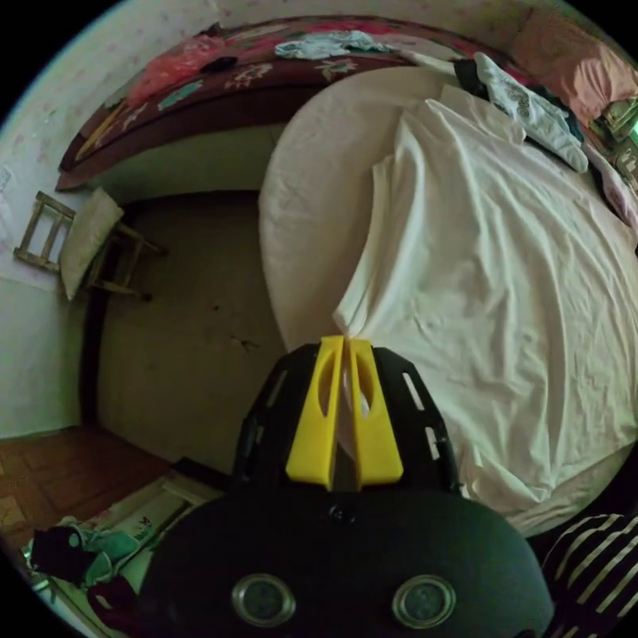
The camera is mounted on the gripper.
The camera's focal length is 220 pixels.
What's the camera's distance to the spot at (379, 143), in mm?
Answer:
230 mm
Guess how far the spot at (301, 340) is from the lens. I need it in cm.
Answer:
20 cm
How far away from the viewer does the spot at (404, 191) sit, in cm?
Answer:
19 cm
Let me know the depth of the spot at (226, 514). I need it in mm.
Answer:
42 mm
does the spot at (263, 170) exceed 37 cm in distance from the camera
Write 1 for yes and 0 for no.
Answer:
1
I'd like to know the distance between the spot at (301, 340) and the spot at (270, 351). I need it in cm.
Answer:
77 cm
